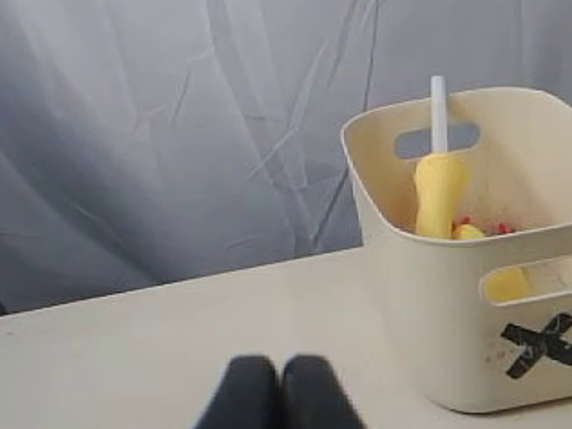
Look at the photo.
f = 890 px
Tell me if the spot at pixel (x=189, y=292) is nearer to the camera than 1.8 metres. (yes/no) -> Yes.
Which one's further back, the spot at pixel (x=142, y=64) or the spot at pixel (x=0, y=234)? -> The spot at pixel (x=0, y=234).
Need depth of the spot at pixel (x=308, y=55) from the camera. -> 0.901 metres.
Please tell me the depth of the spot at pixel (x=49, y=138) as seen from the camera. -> 0.969 metres.
